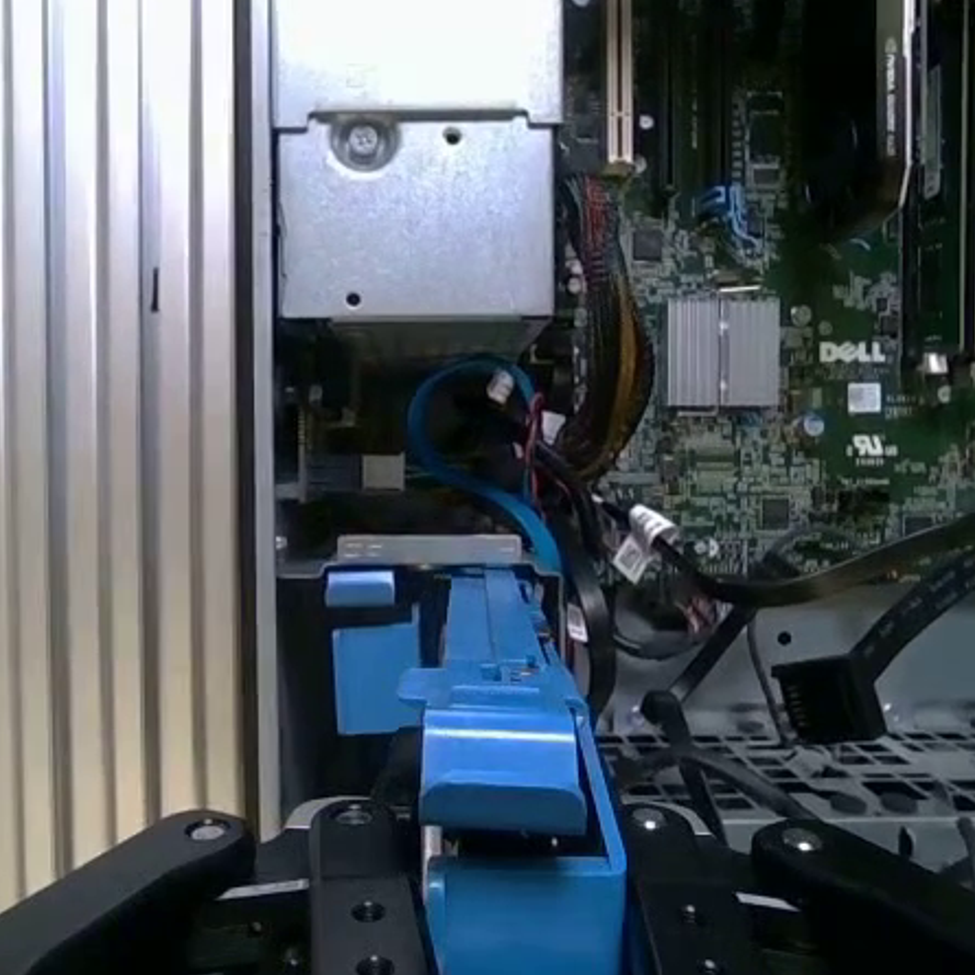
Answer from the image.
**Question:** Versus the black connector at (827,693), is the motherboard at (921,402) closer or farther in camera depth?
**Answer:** farther

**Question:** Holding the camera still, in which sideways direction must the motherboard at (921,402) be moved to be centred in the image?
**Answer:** left

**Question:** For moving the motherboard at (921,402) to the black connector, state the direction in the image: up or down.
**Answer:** down

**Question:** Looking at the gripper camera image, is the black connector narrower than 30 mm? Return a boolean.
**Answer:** True

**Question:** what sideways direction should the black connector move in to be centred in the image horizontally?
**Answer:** left

